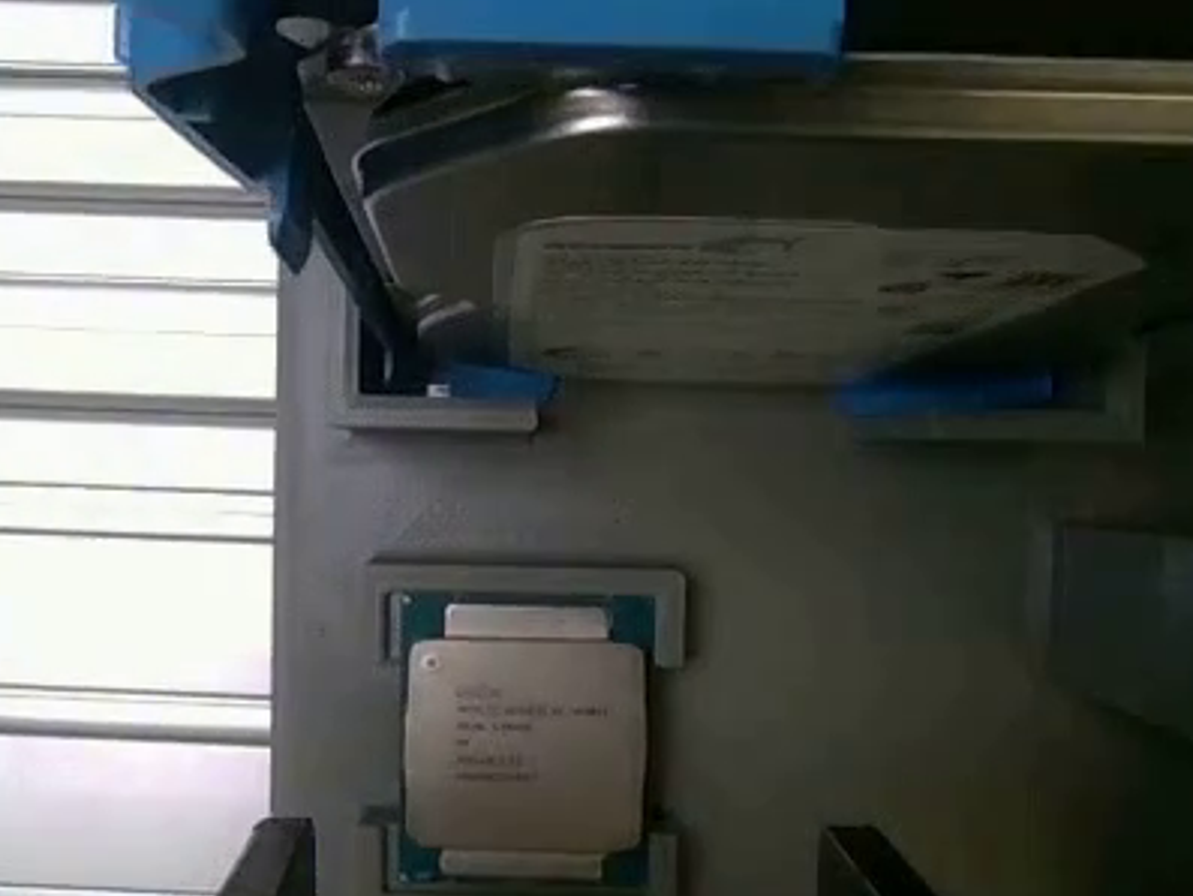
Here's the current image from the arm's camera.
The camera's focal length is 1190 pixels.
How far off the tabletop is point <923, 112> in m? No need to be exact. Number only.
0.15
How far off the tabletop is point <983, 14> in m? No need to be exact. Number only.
0.15
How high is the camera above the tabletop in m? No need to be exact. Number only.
0.22
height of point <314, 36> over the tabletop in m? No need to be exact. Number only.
0.15
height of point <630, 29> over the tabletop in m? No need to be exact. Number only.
0.16
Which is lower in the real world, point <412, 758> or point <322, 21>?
point <412, 758>
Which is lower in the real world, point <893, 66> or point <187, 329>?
point <187, 329>
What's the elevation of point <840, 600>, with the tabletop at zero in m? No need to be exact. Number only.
0.00
